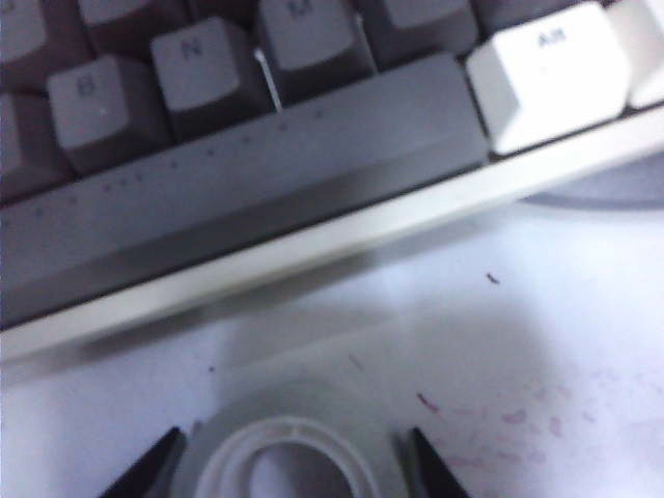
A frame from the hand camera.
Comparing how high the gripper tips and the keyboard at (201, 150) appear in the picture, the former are lower.
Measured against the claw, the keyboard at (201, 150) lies left.
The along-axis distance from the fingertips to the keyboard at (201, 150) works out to 9 mm.
